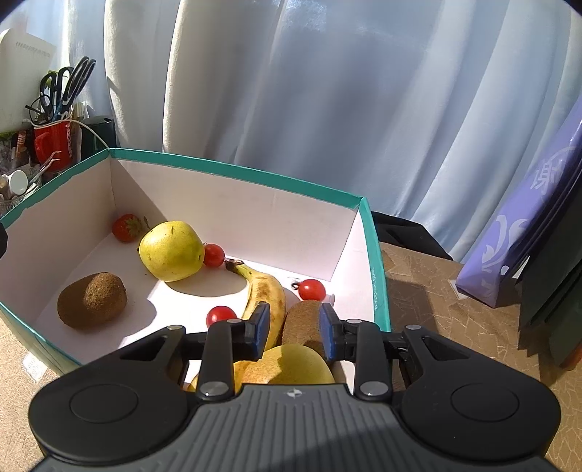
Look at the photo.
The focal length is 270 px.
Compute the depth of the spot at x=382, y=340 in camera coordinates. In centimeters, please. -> around 8 centimeters
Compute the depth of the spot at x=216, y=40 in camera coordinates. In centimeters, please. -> around 30 centimeters
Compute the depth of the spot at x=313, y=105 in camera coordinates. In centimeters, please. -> around 38 centimeters
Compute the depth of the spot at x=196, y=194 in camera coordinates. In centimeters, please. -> around 26 centimeters
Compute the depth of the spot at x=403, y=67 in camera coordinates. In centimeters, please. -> around 33 centimeters
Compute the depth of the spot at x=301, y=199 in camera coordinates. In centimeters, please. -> around 25 centimeters
